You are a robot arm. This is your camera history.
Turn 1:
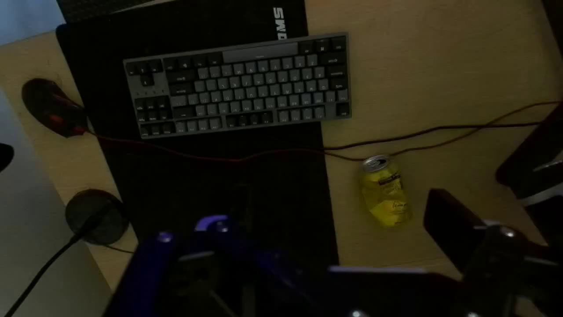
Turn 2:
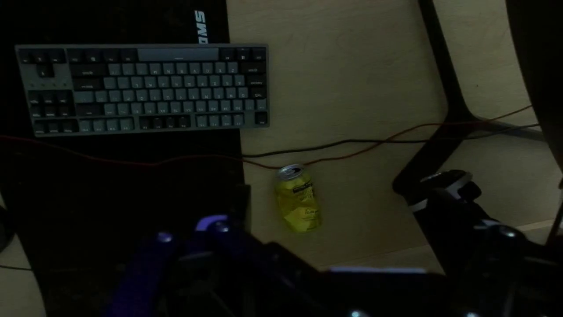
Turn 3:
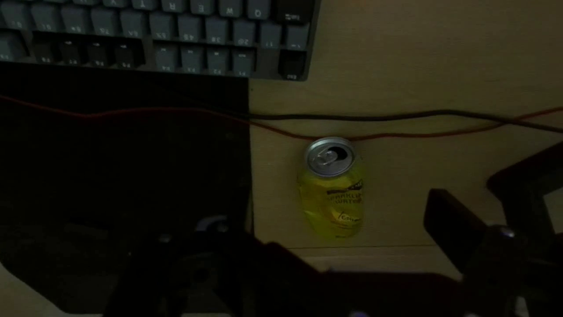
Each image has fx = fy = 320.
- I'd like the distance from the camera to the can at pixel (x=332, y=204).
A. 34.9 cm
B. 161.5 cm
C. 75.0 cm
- A
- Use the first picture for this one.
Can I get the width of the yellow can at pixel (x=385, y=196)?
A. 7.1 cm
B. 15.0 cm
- A
